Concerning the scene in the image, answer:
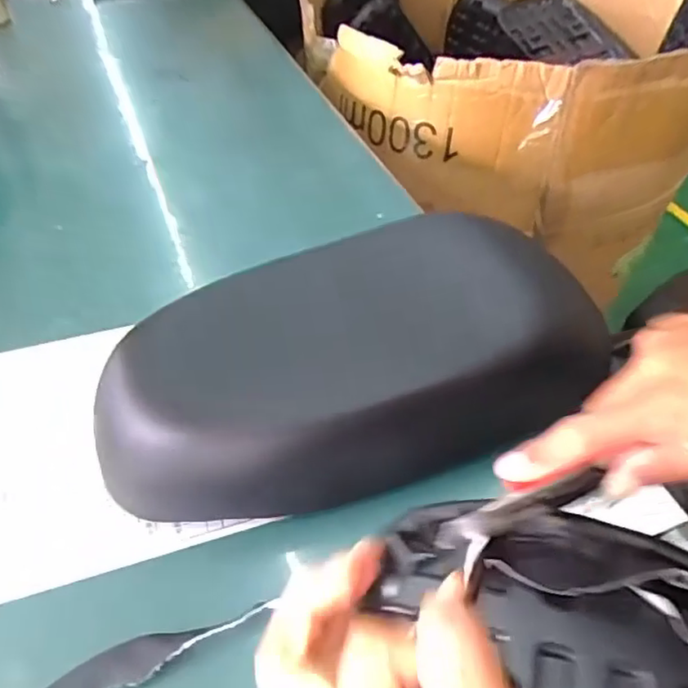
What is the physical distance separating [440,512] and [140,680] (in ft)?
0.616

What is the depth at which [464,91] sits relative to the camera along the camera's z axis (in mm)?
784

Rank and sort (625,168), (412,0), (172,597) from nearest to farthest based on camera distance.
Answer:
(172,597) → (625,168) → (412,0)

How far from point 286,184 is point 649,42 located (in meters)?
0.904

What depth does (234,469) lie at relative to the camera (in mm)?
374

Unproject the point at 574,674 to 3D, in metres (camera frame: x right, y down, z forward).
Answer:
(0.101, 0.145, 0.270)

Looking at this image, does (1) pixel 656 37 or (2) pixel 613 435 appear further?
(1) pixel 656 37

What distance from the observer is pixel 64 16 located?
40.88 inches

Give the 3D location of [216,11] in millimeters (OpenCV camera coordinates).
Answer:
(-213, -558, 1029)

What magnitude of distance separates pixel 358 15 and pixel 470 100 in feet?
1.493

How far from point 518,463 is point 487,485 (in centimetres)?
14.9

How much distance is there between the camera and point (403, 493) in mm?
422

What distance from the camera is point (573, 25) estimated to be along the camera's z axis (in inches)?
46.24

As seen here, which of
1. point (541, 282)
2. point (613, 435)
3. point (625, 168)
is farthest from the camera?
point (625, 168)

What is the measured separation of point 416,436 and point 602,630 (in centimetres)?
15.5

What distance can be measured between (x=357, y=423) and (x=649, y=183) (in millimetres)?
806

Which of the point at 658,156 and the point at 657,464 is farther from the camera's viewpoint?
the point at 658,156

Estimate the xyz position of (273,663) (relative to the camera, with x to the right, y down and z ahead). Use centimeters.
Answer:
(-2.3, 10.4, 20.0)

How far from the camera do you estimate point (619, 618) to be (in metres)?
0.286

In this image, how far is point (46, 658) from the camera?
1.150ft

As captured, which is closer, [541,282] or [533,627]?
[533,627]

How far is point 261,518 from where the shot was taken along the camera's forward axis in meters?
0.399

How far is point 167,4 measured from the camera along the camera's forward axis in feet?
3.359
